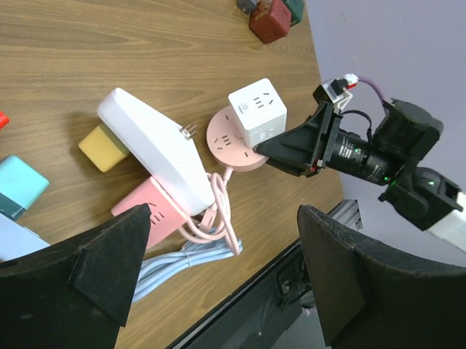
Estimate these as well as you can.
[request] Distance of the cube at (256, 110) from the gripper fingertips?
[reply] roughly 24.1cm
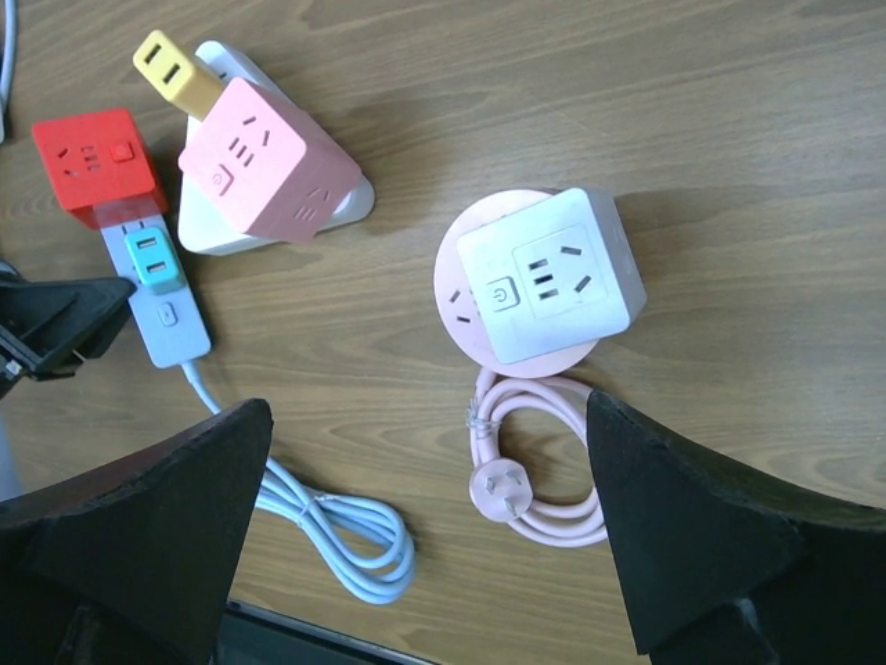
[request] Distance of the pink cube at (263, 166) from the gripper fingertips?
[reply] roughly 17.9cm
